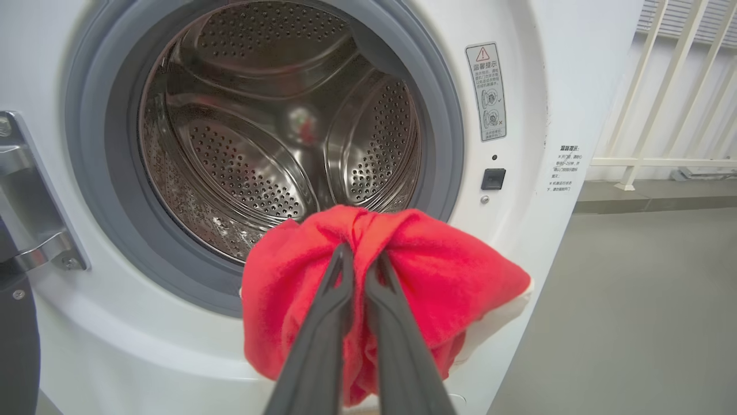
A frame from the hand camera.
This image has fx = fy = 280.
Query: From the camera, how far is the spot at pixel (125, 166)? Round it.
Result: 25 centimeters
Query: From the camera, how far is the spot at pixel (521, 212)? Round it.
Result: 29 centimeters
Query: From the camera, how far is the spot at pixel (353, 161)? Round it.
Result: 61 centimeters
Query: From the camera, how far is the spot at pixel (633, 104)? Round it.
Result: 134 centimeters
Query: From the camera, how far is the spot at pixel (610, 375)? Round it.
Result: 59 centimeters
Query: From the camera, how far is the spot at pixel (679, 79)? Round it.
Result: 127 centimeters
